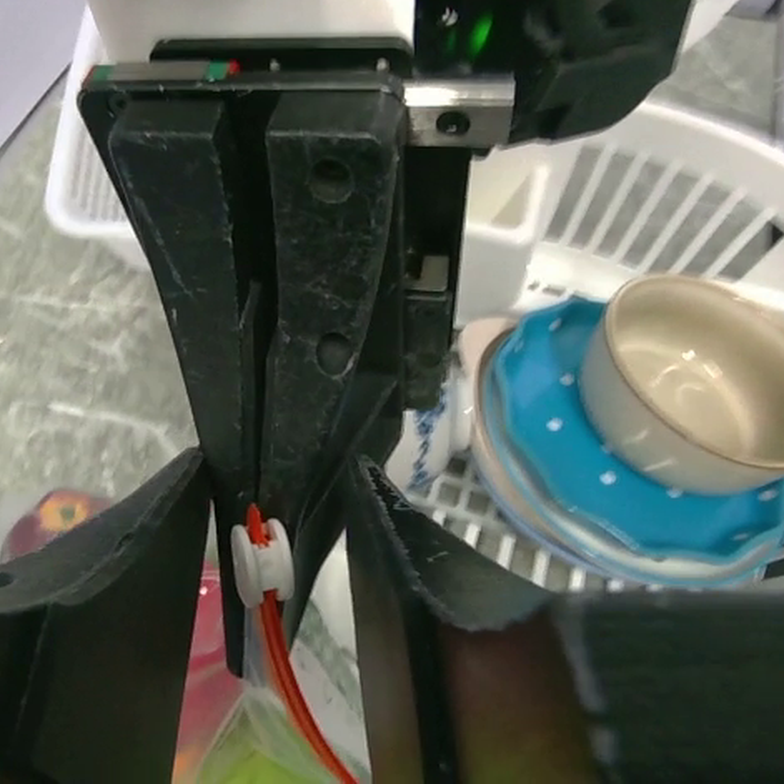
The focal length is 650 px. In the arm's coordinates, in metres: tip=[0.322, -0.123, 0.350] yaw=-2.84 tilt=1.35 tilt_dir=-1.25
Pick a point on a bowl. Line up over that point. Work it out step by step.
Bowl: pixel (699, 392)
Where the gripper would land: (278, 466)
Gap right in the picture ≈ 0.255 m
Gap up in the picture ≈ 0.149 m
Picture right, in the arm's axes = (cos(yaw), sin(yaw)) = (cos(-2.84), sin(-2.84)) = (-0.955, -0.297)
Picture up, in the arm's axes = (-sin(yaw), cos(yaw)) = (0.297, -0.955)
Move = gap right * picture right + gap up * picture up = 0.255 * (-0.955, -0.297) + 0.149 * (0.297, -0.955) = (-0.199, -0.218) m
New position = tip + move = (0.322, -0.123) + (-0.199, -0.218) = (0.123, -0.341) m
Distance to move = sqrt((-0.199)^2 + (-0.218)^2) = 0.295 m
Lined up before the move (within 0.02 m)? 0.295 >= 0.02, so no
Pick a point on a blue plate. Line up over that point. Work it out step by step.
Blue plate: pixel (659, 521)
Where the gripper would land: (278, 466)
Gap right in the picture ≈ 0.198 m
Gap up in the picture ≈ 0.054 m (measured parallel to the ground, though from here the point appears below the landing spot)
Picture right, in the arm's axes = (cos(yaw), sin(yaw)) = (cos(-2.84), sin(-2.84)) = (-0.955, -0.297)
Picture up, in the arm's axes = (-sin(yaw), cos(yaw)) = (0.297, -0.955)
Move = gap right * picture right + gap up * picture up = 0.198 * (-0.955, -0.297) + 0.054 * (0.297, -0.955) = (-0.173, -0.110) m
New position = tip + move = (0.322, -0.123) + (-0.173, -0.110) = (0.149, -0.233) m
Distance to move = sqrt((-0.173)^2 + (-0.110)^2) = 0.205 m
Lined up before the move (within 0.02 m)? 0.205 >= 0.02, so no
